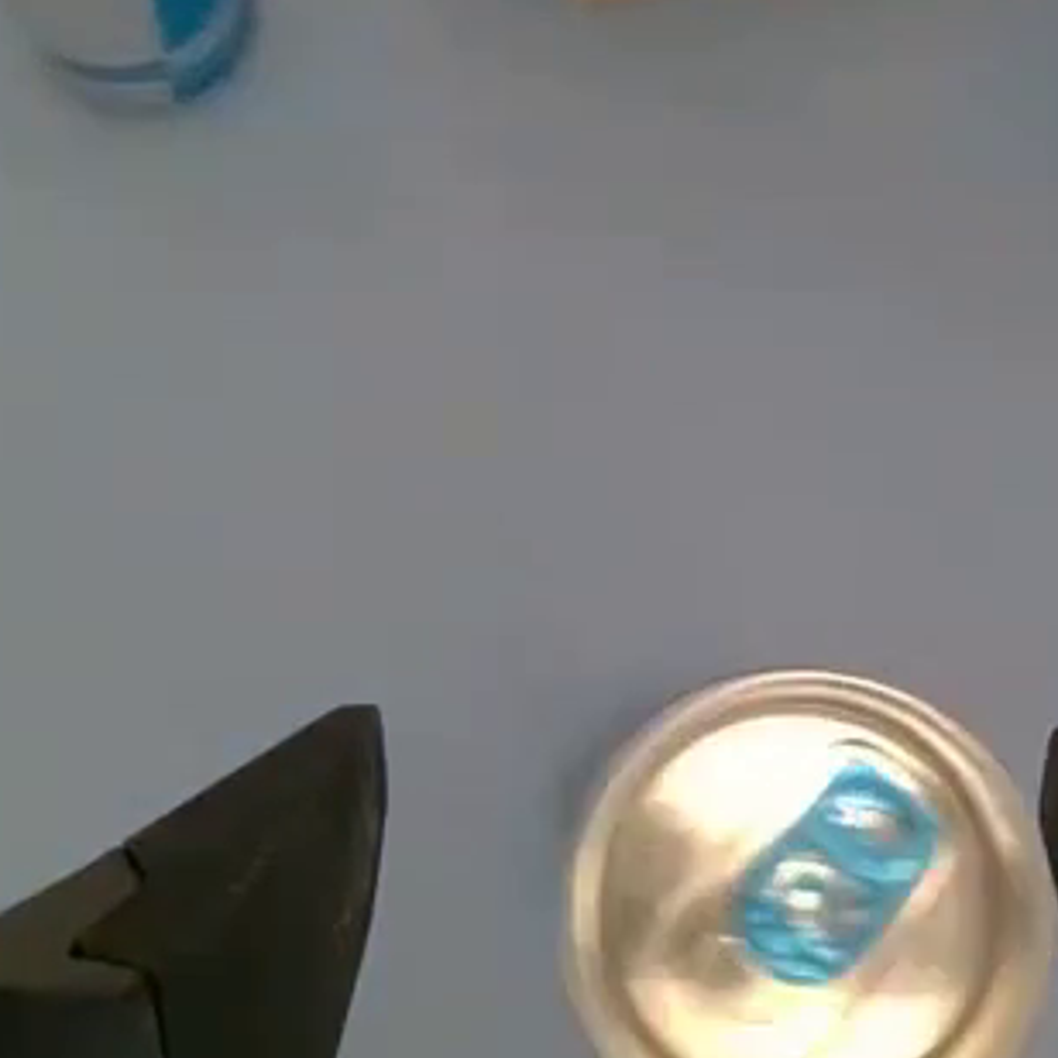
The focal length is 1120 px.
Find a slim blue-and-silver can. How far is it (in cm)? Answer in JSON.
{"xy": [139, 25], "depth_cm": 23.8}
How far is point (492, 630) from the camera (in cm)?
24.4
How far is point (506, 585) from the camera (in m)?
0.246
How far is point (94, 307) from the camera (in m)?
0.257
